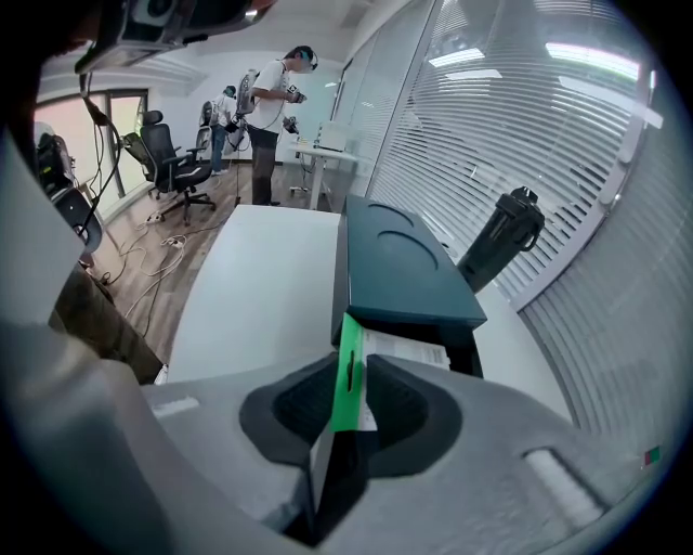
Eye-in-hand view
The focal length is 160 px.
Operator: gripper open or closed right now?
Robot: Mostly closed, pinching something thin
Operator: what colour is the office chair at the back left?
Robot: The office chair is black.
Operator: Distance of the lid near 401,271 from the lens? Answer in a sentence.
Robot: Along the camera's viewing axis, the lid near 401,271 is 0.152 metres out.
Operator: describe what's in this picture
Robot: A gripper holds a thin green and white item by a dark box on a white table, with a dark bottle by the window blinds and people standing farther back in an office.
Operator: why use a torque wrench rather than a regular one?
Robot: It lets you tighten a bolt to a set torque so you don't over- or under-tighten it.
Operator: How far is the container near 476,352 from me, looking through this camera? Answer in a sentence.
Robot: The container near 476,352 lies at roughly 0.125 metres from the camera.
